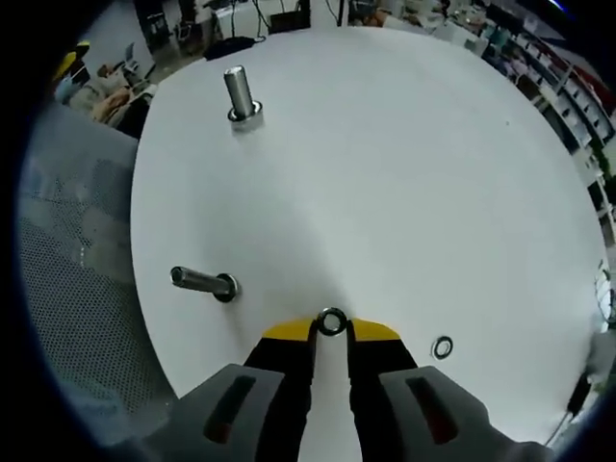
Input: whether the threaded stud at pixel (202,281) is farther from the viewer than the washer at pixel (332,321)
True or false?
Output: false
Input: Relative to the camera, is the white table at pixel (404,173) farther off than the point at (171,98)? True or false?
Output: false
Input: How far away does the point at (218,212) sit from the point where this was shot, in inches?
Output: 5.9 in
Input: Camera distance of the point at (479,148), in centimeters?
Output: 19.4 cm
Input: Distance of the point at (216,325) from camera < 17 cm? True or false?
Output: true
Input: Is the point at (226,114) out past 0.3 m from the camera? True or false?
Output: false
